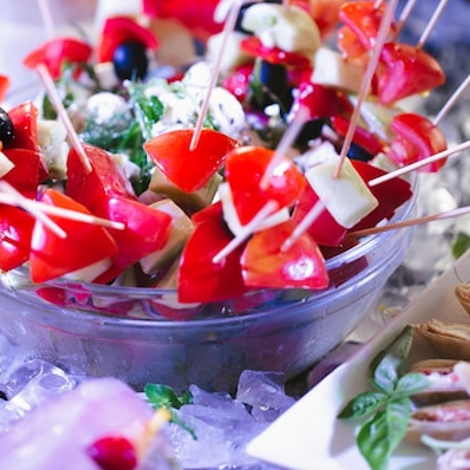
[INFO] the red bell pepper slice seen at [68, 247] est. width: 3.7 centimeters
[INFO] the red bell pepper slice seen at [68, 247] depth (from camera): 70.3 centimeters
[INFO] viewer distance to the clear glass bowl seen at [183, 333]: 74.0 centimeters
